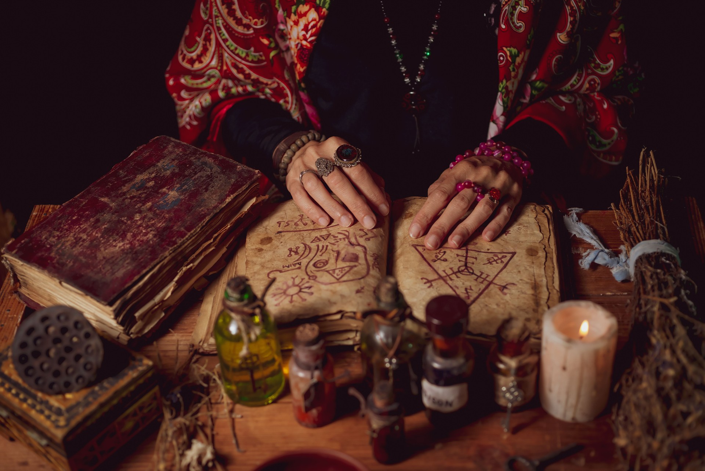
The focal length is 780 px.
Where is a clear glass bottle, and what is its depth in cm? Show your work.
Pixel: (393, 345)
Edge pixels: (383, 279), (405, 409)
Size in the image = √((405 − 383)² + (409 − 279)²) = 132 px
Real size ≈ 11.7 cm
Distance from the camera = focal length × real size / size in the image = 780 × 11.7 / 132 = 69.1 cm
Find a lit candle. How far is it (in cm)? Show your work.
Pixel: (577, 360)
Edge pixels: (571, 421), (582, 301)
Size in the image = √((582 − 571)² + (421 − 301)²) = 121 px
Real size ≈ 10.6 cm
Distance from the camera = focal length × real size / size in the image = 780 × 10.6 / 121 = 68.3 cm
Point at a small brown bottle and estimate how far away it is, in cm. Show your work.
Pixel: (446, 363)
Edge pixels: (446, 428), (448, 295)
Size in the image = √((448 − 446)² + (428 − 295)²) = 133 px
Real size ≈ 11.4 cm
Distance from the camera = focal length × real size / size in the image = 780 × 11.4 / 133 = 66.9 cm
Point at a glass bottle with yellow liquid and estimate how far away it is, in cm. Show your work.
Pixel: (248, 347)
Edge pixels: (235, 276), (258, 405)
Size in the image = √((258 − 235)² + (405 − 276)²) = 131 px
Real size ≈ 11.9 cm
Distance from the camera = focal length × real size / size in the image = 780 × 11.9 / 131 = 70.9 cm
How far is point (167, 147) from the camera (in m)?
0.912
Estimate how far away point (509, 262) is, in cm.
82.0
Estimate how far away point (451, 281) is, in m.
0.795
